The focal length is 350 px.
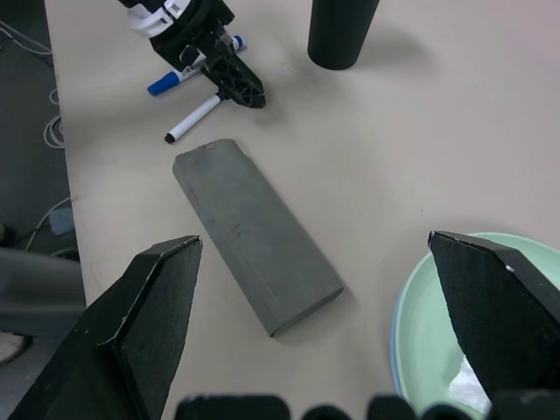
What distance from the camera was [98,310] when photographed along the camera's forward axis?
62mm

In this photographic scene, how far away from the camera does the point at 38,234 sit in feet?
3.243

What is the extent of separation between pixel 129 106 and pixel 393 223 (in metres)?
0.273

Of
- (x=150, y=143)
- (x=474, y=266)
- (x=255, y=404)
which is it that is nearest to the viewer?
(x=255, y=404)

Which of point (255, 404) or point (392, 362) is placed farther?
point (392, 362)

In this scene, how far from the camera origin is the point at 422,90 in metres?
0.376

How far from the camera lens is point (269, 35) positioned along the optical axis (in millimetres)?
411

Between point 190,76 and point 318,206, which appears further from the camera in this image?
point 190,76

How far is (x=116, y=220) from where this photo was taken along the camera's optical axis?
0.896 feet

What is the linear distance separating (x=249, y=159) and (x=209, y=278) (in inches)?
4.51

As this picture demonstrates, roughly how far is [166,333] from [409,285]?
0.635 ft

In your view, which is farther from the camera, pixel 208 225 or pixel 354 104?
pixel 354 104

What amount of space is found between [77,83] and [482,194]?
411 millimetres

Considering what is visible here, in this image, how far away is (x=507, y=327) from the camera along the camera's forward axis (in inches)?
2.74

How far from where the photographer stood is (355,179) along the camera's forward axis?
0.305m

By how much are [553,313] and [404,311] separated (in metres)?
0.175

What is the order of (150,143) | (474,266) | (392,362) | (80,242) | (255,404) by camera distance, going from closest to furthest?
(255,404)
(474,266)
(392,362)
(80,242)
(150,143)

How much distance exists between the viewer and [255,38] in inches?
15.99

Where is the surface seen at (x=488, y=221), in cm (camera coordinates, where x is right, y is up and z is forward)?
(18.3, -1.0, 29.3)

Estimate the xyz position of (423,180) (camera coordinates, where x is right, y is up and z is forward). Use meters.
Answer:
(0.134, 0.027, 0.311)

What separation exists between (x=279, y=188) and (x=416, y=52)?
265 mm

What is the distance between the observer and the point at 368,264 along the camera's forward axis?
0.862 feet

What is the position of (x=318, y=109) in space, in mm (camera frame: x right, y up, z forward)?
(44, 102, 348)
